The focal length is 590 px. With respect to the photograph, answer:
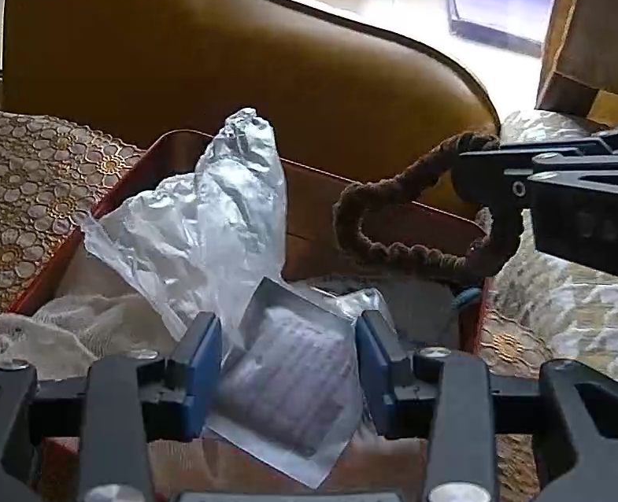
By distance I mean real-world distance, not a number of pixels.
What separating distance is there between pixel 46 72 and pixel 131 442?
0.677m

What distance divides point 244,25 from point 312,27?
7.3cm

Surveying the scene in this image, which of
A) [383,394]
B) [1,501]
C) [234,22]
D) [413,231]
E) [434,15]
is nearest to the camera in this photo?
[1,501]

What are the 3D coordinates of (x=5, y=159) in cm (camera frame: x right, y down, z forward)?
(-20.0, -5.6, 34.8)

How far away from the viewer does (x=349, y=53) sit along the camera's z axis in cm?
58.9

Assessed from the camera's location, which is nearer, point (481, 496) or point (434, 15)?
point (481, 496)

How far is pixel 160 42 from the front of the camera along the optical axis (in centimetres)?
58.5

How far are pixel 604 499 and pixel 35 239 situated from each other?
31.7cm

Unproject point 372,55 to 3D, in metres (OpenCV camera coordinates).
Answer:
(0.068, -0.204, 0.592)

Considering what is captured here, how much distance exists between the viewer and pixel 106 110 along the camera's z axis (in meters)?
0.645

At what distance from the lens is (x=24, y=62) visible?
0.635m

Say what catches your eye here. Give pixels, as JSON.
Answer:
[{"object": "clear packet", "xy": [290, 390]}, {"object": "red box", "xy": [475, 292]}]

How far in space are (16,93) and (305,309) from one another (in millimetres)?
665

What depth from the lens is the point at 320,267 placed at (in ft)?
1.034

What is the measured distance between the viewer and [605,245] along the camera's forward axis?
0.352ft

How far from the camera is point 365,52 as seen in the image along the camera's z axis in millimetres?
593

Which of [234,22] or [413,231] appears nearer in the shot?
[413,231]

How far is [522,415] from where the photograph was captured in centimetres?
9.0
